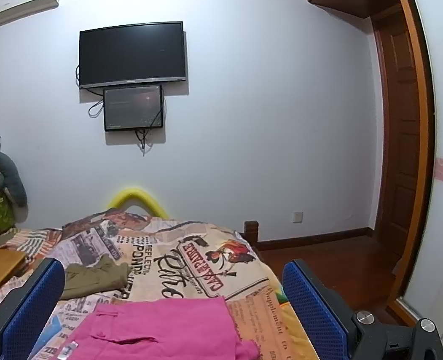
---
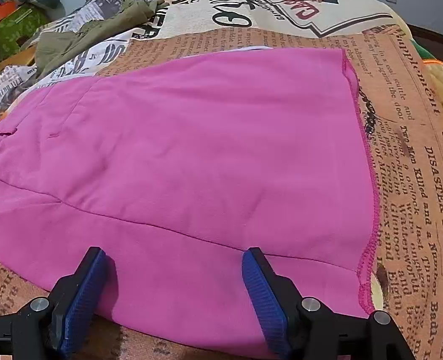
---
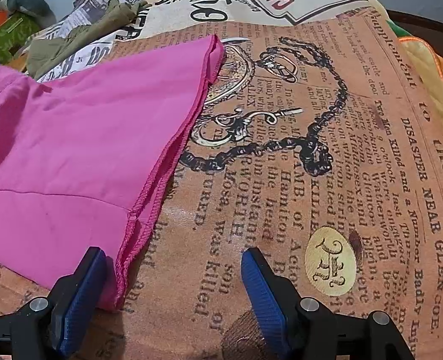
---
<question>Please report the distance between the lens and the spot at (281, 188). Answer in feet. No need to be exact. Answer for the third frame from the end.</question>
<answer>7 ft</answer>
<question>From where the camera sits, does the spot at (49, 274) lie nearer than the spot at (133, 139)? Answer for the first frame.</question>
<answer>yep</answer>
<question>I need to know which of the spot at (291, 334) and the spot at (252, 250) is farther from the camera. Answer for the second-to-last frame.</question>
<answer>the spot at (252, 250)</answer>
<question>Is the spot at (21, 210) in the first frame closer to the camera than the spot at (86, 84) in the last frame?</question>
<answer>nope</answer>
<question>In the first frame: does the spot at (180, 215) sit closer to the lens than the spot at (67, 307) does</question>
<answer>nope</answer>
